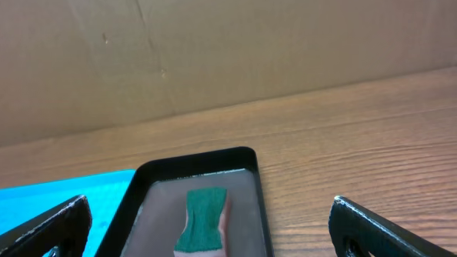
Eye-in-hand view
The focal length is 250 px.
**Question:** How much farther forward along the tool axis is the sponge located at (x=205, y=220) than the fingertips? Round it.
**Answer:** Approximately 6 inches.

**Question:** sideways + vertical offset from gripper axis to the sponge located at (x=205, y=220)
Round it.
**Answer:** 0 inches left and 6 inches down.

